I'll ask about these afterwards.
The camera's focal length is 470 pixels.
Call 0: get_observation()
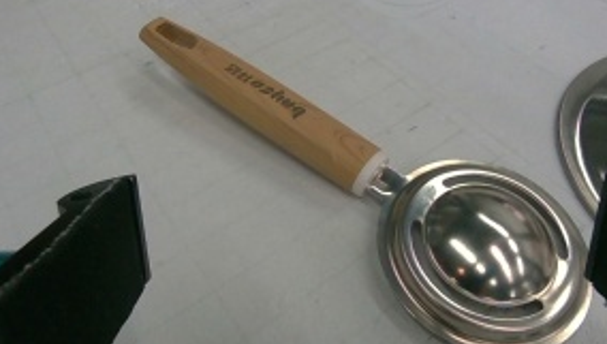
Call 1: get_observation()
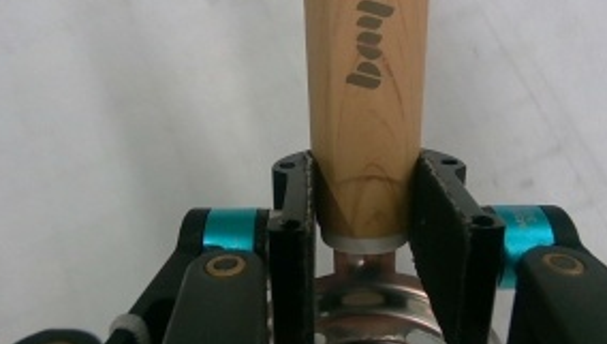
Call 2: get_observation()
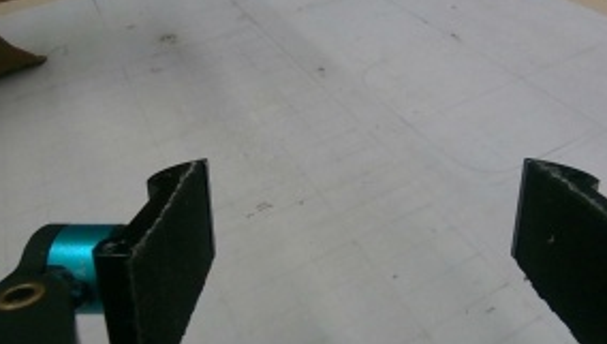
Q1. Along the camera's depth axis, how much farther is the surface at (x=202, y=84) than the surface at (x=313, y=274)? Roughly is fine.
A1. roughly 14 cm

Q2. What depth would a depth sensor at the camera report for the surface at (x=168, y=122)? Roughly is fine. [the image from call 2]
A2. roughly 33 cm

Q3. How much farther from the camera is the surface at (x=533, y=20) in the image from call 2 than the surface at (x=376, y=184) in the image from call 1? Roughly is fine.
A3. 30 cm

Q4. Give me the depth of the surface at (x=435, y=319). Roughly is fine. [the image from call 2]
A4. roughly 20 cm

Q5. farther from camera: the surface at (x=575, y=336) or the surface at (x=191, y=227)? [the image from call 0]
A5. the surface at (x=191, y=227)

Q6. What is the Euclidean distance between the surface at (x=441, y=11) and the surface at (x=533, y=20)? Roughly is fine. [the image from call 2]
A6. roughly 8 cm

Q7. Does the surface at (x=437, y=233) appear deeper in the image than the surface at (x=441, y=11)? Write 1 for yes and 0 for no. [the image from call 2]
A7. 0

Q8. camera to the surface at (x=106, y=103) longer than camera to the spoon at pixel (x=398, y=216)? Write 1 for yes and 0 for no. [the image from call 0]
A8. 1

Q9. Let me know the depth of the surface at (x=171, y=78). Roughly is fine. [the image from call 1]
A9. roughly 17 cm

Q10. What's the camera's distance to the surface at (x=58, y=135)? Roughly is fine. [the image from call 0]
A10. roughly 20 cm

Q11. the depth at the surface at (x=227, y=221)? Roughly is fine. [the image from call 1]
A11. roughly 8 cm

